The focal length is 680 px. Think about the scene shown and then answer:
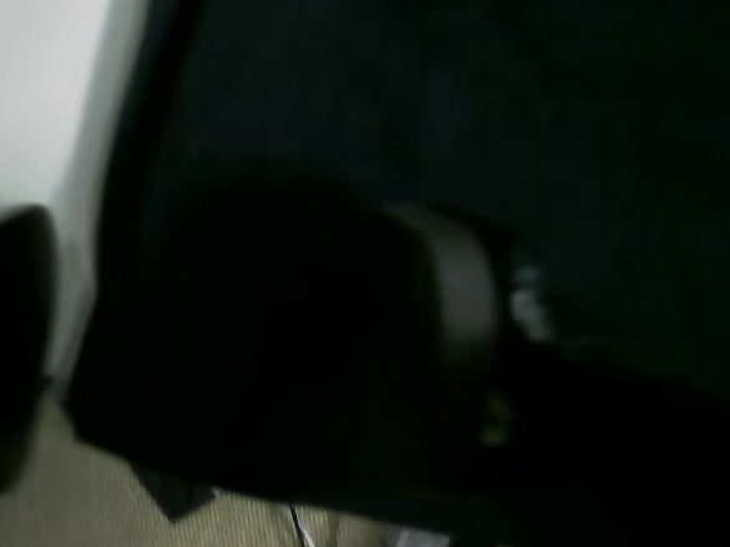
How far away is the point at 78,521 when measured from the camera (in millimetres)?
829

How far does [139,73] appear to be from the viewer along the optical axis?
0.403ft

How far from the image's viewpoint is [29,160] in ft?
0.41

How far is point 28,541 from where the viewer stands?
2.689 ft

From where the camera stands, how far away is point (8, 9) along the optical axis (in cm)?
11.7

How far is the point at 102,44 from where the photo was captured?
123mm

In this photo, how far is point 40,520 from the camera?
0.82 metres

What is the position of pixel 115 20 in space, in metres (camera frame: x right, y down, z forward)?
(-0.047, -0.049, 0.123)

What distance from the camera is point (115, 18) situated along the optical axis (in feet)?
0.40

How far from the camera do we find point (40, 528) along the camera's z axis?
82.1 cm
